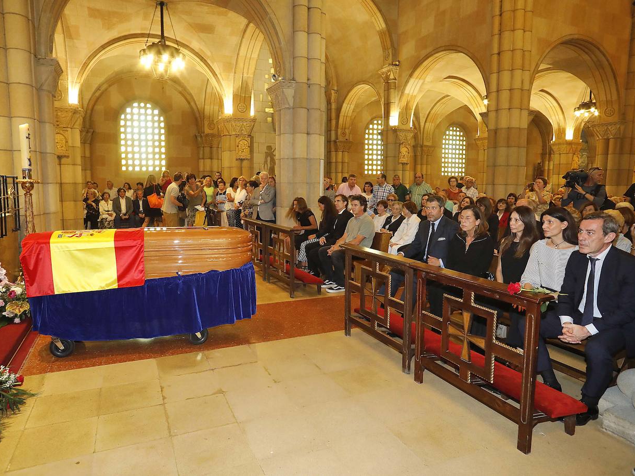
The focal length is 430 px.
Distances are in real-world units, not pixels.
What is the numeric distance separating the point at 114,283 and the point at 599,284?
12.6 feet

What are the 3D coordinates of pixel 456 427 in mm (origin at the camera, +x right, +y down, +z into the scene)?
(917, 1254, 2877)

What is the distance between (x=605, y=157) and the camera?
13804 mm

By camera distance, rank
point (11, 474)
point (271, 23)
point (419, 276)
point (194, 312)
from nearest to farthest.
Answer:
point (11, 474) → point (419, 276) → point (194, 312) → point (271, 23)

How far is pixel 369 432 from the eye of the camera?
279 centimetres

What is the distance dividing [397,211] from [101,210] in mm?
9734

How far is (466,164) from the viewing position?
24.7 meters

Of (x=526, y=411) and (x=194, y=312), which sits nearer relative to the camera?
(x=526, y=411)

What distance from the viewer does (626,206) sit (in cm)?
528

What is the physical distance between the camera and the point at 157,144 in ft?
59.9

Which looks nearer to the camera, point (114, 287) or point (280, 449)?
point (280, 449)

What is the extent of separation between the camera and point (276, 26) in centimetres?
834

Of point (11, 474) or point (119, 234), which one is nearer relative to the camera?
point (11, 474)

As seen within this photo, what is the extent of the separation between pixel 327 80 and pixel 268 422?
654 inches

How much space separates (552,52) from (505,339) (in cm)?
1343

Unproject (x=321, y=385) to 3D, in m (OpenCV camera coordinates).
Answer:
(0.03, 1.17, 3.41)

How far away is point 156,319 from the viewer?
13.1 ft

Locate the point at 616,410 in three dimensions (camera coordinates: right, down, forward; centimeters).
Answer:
(193, 111, 282)

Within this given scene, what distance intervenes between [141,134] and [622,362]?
18269 mm

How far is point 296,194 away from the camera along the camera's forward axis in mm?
8681

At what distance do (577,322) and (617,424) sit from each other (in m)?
0.73

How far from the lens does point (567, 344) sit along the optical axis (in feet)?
11.0

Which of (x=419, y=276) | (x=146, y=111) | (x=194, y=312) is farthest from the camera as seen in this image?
(x=146, y=111)
